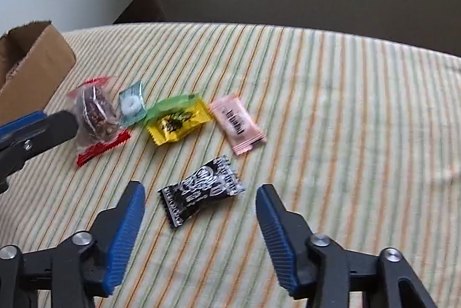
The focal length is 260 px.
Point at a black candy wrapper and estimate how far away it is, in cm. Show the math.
Position in the image: (215, 183)
Edges: (165, 209), (234, 171)
Apparent size = √((234 − 165)² + (209 − 171)²) = 79 px
Physical size ≈ 5.0 cm
Depth = focal length × physical size / apparent size = 260 × 5.0 / 79 = 16.5 cm
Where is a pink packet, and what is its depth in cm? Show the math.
Position in the image: (229, 112)
Edges: (224, 130), (249, 115)
Apparent size = √((249 − 224)² + (130 − 115)²) = 29 px
Physical size ≈ 2.1 cm
Depth = focal length × physical size / apparent size = 260 × 2.1 / 29 = 18.8 cm
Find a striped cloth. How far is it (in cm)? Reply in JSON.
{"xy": [406, 148], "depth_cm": 13.3}
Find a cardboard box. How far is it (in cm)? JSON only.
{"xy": [37, 45], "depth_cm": 23.1}
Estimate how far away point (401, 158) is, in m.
0.131
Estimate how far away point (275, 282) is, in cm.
12.1
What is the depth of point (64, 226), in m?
0.175
